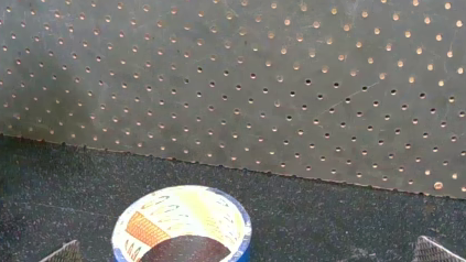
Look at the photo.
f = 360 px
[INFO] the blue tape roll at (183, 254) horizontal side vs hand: left
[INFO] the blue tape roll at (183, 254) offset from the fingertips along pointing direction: 127 millimeters
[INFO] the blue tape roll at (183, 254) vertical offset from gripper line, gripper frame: 142 millimeters down
